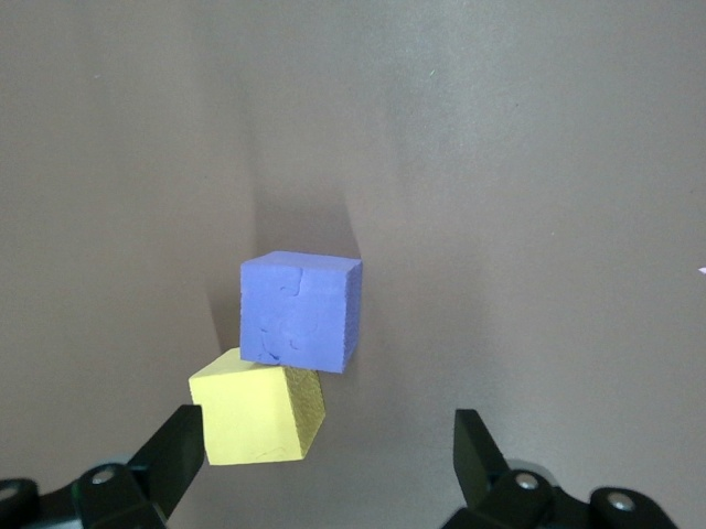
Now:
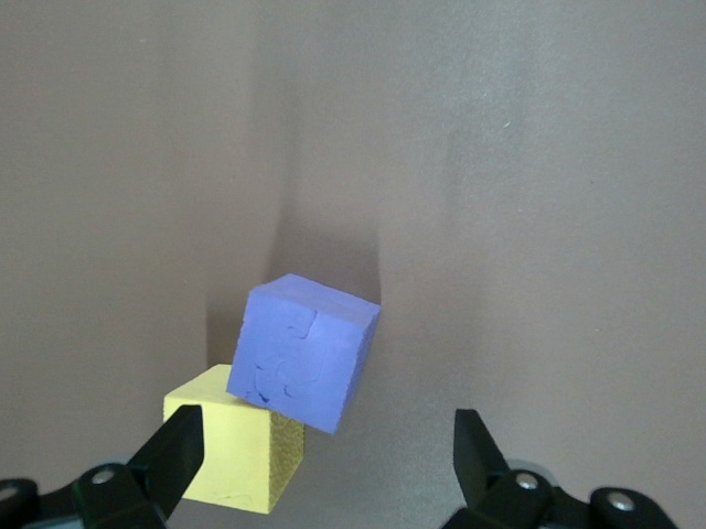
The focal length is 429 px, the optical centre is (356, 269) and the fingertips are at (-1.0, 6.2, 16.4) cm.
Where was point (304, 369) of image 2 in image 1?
[303, 322]
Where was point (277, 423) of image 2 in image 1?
[292, 379]
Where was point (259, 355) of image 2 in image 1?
[262, 319]
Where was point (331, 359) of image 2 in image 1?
[324, 307]
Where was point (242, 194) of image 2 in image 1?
[216, 190]
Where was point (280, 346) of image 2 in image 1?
[278, 307]
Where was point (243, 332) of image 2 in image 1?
[243, 302]
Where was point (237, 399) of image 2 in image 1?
[252, 364]
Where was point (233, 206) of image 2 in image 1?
[210, 203]
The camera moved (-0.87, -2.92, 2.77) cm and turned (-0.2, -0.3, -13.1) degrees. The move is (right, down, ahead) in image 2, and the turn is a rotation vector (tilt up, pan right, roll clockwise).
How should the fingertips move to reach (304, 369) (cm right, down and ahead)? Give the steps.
In image 1: (303, 322)
Lens distortion: small
Corrected for the turn = (303, 322) rotated by (0.2, 0.3, 13.1) degrees = (295, 307)
Parallax in y = 307 − 369 = -62 px
Pixels from centre = 307 − 269 = 38 px
Depth = (focal length × move down − pixels from centre × move ahead) ÷ parallax = (429 × (-2.92) − 38 × 2.77) ÷ (-62) = (-1252.68 − 105.26) ÷ (-62) = -1357.94 ÷ (-62) = 21.9 cm
Right of the camera = (x − centre x) × depth ÷ focal length = (304 − 356) × 21.9 ÷ 429 = -2.7 cm
Down from the camera = (y − centre y) × depth ÷ focal length = (369 − 269) × 21.9 ÷ 429 = 5.1 cm
From the fingertips = (right, down, depth) − fingertips = (-2.7, 5.1, 21.9) − (-1.0, 6.2, 16.4) = (-1.7, -1.1, 5.5) cm
Between the fingers? no
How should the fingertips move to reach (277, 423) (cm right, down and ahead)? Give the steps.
In image 1: (292, 379)
Lens distortion: small
Corrected for the turn = (292, 379) rotated by (0.2, 0.3, 13.1) degrees = (271, 360)
Parallax in y = 360 − 423 = -63 px
Pixels from centre = 360 − 269 = 91 px
Depth = (focal length × move down − pixels from centre × move ahead) ÷ parallax = (429 × (-2.92) − 91 × 2.77) ÷ (-63) = (-1252.68 − 252.07) ÷ (-63) = -1504.75 ÷ (-63) = 23.9 cm
Right of the camera = (x − centre x) × depth ÷ focal length = (277 − 356) × 23.9 ÷ 429 = -4.4 cm
Down from the camera = (y − centre y) × depth ÷ focal length = (423 − 269) × 23.9 ÷ 429 = 8.6 cm
From the fingertips = (right, down, depth) − fingertips = (-4.4, 8.6, 23.9) − (-1.0, 6.2, 16.4) = (-3.4, 2.4, 7.5) cm
Between the fingers? no
